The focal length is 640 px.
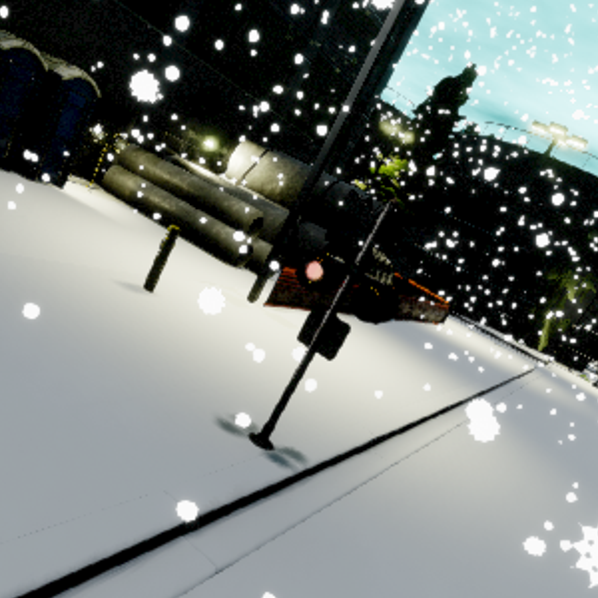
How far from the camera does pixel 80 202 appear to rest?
1695 cm

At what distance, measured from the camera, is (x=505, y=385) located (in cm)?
2408

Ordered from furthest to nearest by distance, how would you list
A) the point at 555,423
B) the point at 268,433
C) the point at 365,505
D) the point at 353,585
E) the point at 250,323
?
the point at 555,423 > the point at 250,323 > the point at 365,505 > the point at 268,433 > the point at 353,585

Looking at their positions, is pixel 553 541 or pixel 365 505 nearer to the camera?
pixel 365 505

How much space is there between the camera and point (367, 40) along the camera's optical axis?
32611 millimetres

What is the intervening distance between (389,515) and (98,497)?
4.28 metres

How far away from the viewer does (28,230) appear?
11.4 m

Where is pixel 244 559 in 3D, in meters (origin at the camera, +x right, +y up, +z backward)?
(-0.46, -2.19, -5.10)

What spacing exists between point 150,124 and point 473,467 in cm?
1606

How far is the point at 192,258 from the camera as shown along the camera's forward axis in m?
17.2

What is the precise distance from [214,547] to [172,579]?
2.31 ft

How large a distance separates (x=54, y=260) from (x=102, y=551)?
24.8 ft

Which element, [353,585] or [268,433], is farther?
[268,433]

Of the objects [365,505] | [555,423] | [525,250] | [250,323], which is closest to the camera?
[365,505]

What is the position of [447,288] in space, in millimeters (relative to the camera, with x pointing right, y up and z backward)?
(11004, 480, -52036)

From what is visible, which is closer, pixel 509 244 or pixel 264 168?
pixel 264 168

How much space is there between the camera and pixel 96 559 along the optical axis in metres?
3.74

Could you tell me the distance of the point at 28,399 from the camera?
17.1ft

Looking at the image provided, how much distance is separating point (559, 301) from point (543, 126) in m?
21.2

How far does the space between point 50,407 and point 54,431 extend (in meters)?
0.39

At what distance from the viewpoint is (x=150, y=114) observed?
22.0m

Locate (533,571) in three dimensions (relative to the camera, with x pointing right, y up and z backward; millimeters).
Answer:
(2938, -3501, -8300)

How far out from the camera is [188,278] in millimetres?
14448
